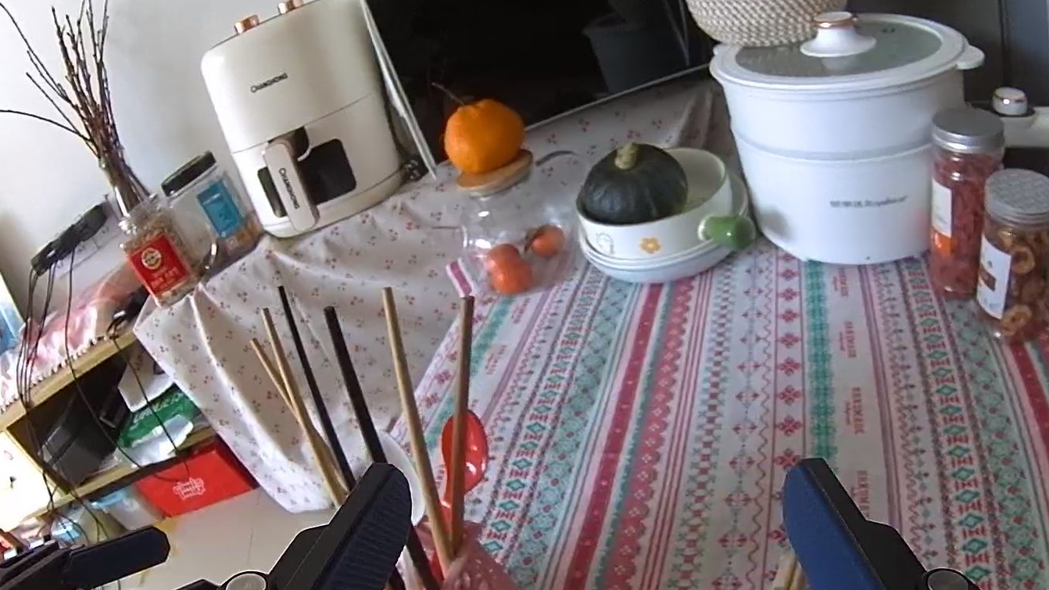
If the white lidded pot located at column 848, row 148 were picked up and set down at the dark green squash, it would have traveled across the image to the left.
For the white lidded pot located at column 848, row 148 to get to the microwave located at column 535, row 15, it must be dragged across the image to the left.
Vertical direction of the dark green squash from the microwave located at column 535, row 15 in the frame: down
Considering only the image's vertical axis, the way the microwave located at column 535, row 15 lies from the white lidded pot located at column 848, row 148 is up.
